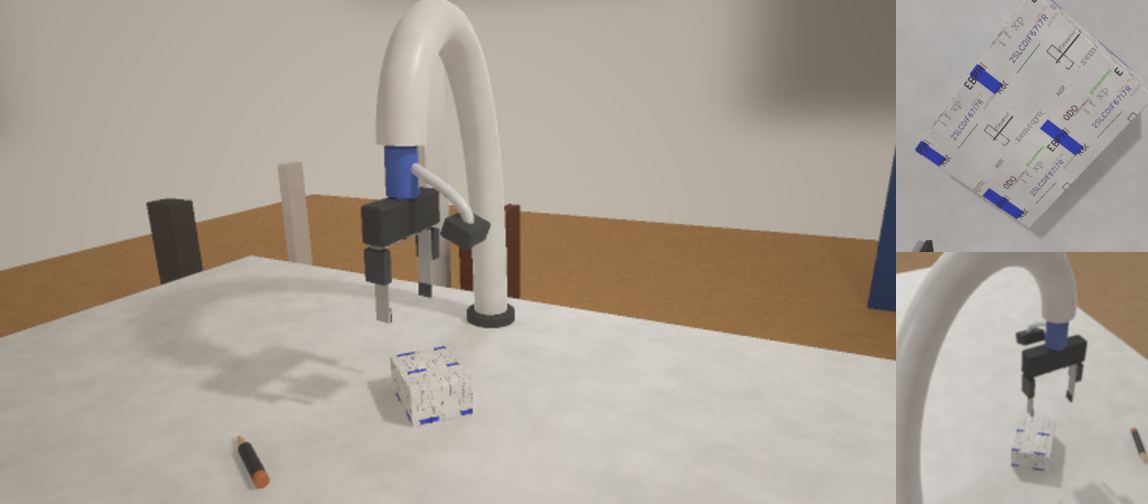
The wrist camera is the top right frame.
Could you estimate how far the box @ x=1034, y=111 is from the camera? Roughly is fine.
20 cm

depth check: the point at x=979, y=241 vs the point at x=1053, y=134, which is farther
the point at x=979, y=241

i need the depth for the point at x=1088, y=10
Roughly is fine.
23 cm

